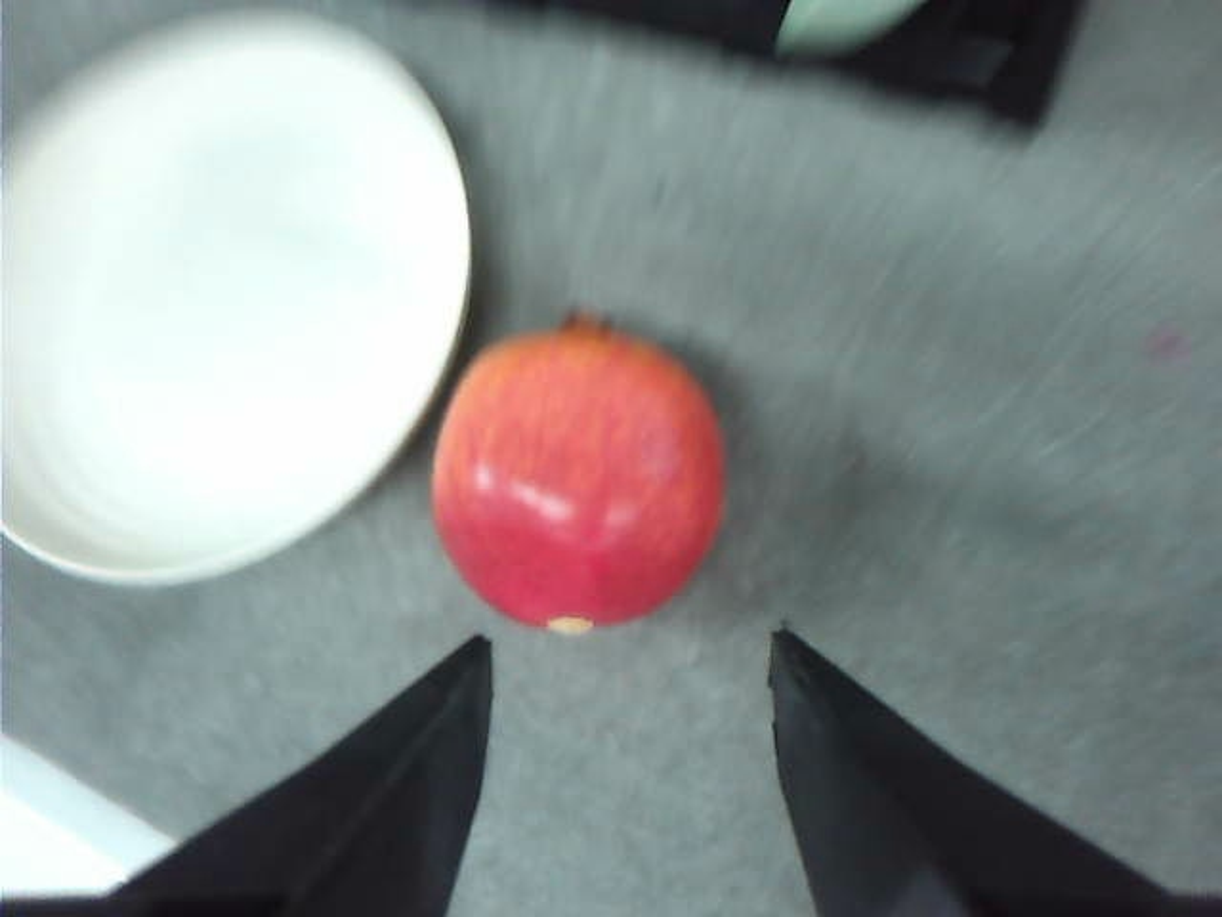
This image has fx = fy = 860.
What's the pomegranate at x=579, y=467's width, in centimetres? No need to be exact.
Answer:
7 cm.
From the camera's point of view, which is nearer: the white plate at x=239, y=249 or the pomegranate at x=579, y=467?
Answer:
The pomegranate.
